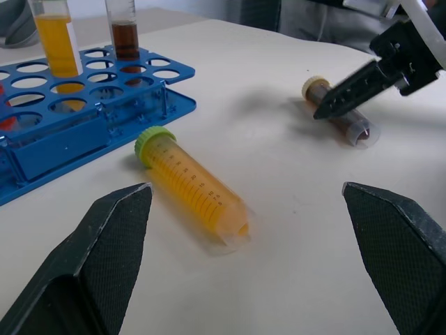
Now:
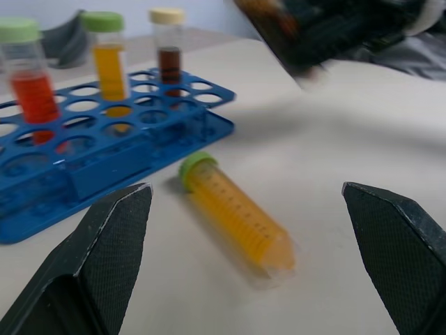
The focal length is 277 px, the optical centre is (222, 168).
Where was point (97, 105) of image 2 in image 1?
[46, 81]
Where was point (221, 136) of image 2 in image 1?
[183, 114]
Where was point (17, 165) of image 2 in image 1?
out of view
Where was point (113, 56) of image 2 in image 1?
[62, 29]
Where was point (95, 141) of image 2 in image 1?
[43, 117]
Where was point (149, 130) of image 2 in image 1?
[102, 105]
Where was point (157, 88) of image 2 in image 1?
[112, 65]
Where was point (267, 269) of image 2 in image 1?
[222, 235]
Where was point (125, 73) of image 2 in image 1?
[78, 50]
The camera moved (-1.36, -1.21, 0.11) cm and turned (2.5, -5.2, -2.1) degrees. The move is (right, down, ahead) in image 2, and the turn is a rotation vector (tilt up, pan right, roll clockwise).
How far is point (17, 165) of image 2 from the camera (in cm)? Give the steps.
In image 1: out of view, so can't triangulate
Depth ~ 19.2 cm
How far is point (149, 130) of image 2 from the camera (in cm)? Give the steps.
In image 1: (102, 105)
Lens distortion: small
With the camera's turn undone = (102, 105) rotated by (-2.5, 5.2, 2.1) degrees = (134, 116)
Parallax in x = 134 - 149 = -15 px
Pixels from centre = 134 - 222 = -88 px
Depth = (focal length * move right - pixels from centre * move ahead) / parallax = (277 * (-1.36) - (-88) * 0.11) / (-15) = (-376.72 - (-9.68)) / (-15) = -367.04 / (-15) = 24.5 cm
